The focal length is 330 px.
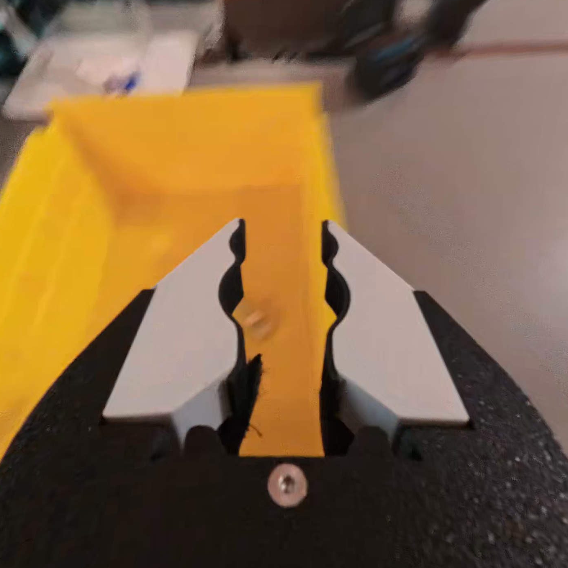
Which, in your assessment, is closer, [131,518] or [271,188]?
[131,518]

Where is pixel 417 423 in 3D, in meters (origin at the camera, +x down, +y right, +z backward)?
(0.026, 0.025, -0.065)

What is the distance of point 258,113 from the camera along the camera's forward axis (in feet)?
0.833

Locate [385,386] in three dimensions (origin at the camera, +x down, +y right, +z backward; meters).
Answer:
(0.021, 0.021, -0.070)

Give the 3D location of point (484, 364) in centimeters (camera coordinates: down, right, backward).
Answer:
(1.7, 4.5, -7.5)

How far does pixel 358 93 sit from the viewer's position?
15.14 inches

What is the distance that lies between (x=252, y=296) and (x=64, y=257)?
0.484 ft

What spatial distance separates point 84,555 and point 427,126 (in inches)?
16.70

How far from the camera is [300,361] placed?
26.0 cm

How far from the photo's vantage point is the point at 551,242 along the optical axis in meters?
0.294

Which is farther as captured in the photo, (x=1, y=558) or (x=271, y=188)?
(x=271, y=188)

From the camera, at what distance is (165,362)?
75mm

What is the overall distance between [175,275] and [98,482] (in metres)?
0.056

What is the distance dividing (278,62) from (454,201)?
1.084 ft

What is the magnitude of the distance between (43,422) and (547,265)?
0.354 m

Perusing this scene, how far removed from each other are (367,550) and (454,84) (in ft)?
1.594

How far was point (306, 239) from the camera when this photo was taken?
0.992 ft

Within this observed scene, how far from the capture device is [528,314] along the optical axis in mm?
269

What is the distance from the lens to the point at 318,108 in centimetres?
37.8

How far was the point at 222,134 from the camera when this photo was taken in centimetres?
27.2
